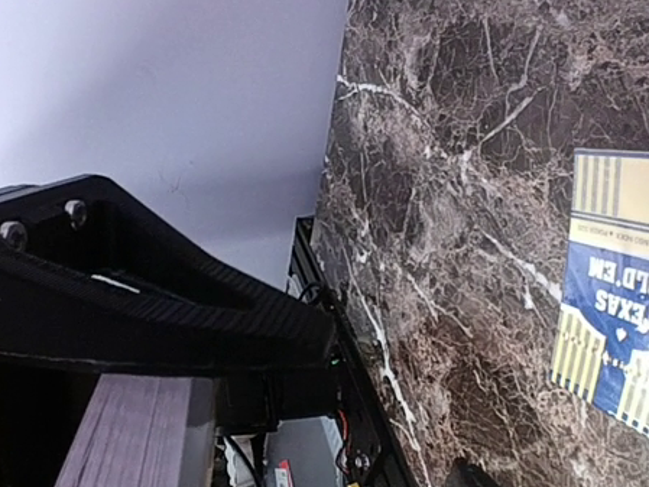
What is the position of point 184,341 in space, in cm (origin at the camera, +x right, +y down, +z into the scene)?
(-2.3, 1.6, 7.7)

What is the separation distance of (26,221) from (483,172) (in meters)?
0.22

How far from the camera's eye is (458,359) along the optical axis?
0.28 m

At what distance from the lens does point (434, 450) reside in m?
0.30

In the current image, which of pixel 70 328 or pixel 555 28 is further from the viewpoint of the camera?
pixel 555 28

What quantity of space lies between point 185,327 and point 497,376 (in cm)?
20.7

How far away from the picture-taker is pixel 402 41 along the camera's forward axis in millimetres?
329

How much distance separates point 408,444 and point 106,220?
0.955 ft

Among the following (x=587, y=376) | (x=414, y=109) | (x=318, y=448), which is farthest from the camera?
(x=318, y=448)

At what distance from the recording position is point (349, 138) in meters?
0.43

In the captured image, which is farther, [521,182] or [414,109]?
[414,109]

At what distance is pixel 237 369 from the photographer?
0.08m

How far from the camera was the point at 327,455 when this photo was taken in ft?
1.62

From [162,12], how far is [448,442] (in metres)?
0.43

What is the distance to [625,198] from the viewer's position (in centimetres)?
14.5

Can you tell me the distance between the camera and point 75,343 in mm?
74

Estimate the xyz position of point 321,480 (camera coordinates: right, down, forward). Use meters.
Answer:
(0.001, 0.262, 0.506)

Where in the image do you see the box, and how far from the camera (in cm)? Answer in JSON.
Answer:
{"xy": [648, 294], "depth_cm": 13.6}
